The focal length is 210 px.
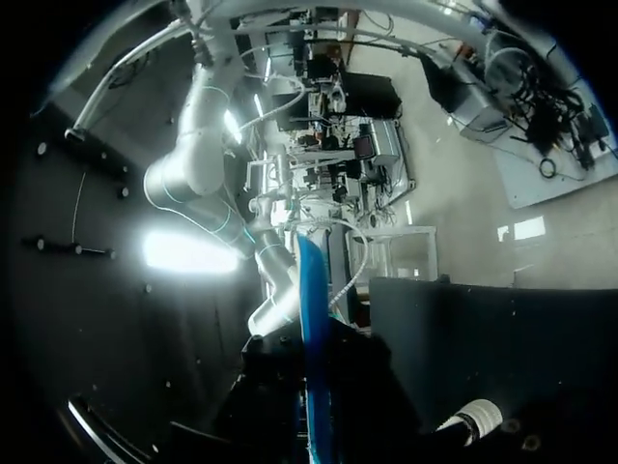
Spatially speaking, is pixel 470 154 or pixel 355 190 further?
pixel 355 190

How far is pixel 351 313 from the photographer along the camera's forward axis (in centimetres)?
126.5

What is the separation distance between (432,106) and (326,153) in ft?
3.662

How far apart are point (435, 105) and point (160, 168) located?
1545 millimetres

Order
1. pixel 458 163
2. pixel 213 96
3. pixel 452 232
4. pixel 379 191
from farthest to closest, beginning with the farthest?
pixel 379 191 → pixel 452 232 → pixel 458 163 → pixel 213 96

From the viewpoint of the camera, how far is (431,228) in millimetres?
1231

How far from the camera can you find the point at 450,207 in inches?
42.29

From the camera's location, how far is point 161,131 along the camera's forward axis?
174.0cm

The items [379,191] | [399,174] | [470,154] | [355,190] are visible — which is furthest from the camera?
[355,190]

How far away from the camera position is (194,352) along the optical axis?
2.095 meters

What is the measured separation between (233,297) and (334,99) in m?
3.415

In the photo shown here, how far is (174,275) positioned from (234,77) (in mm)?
2476

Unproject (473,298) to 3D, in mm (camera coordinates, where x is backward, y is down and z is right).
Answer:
(-188, 73, 195)

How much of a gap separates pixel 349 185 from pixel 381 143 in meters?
1.287

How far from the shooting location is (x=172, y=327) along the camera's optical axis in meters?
1.842

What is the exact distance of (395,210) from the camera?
191.1 cm

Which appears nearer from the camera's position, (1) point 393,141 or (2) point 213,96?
(2) point 213,96

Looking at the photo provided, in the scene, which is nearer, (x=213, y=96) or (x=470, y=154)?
(x=213, y=96)

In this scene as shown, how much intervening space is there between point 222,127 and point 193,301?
8.911 ft

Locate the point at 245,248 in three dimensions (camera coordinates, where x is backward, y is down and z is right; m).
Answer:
(-0.561, 0.028, -0.199)

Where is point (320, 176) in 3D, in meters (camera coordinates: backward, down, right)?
(-3.404, -1.076, 0.082)

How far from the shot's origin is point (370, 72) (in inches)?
69.82

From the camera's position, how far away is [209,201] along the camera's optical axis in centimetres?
42.1
